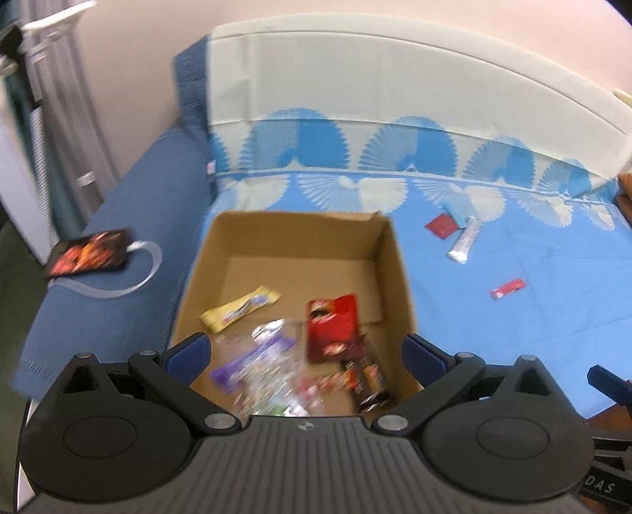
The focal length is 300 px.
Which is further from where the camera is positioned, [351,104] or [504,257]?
[351,104]

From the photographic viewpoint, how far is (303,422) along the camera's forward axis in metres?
0.06

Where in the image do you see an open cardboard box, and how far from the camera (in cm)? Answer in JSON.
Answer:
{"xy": [399, 277], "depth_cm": 38.8}

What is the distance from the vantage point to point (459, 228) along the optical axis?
601mm

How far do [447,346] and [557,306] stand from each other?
0.30 meters

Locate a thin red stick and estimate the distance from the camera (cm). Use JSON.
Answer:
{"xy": [508, 289], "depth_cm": 48.9}

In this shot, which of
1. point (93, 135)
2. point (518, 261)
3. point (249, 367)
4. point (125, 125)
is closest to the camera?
point (249, 367)

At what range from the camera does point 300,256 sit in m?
0.52

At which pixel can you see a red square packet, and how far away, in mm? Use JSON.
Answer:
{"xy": [442, 226], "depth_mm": 604}

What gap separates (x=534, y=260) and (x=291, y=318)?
0.56 metres

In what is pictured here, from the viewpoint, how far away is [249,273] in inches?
19.61

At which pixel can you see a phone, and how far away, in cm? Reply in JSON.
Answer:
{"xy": [89, 257], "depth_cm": 33.7}

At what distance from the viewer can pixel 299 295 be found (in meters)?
0.47

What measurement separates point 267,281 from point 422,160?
50.8cm

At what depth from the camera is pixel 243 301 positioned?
41.5 centimetres

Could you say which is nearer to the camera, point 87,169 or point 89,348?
point 89,348

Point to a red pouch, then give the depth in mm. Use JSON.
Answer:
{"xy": [334, 328], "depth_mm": 412}

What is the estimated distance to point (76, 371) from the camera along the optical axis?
70 millimetres

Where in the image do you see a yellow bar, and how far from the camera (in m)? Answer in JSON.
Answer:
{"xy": [241, 308], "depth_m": 0.410}

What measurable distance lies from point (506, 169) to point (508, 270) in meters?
0.36

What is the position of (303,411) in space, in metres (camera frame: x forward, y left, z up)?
(0.339, 0.007, -0.185)

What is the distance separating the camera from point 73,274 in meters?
0.32

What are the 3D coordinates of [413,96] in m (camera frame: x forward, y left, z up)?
(0.584, -0.248, 0.398)
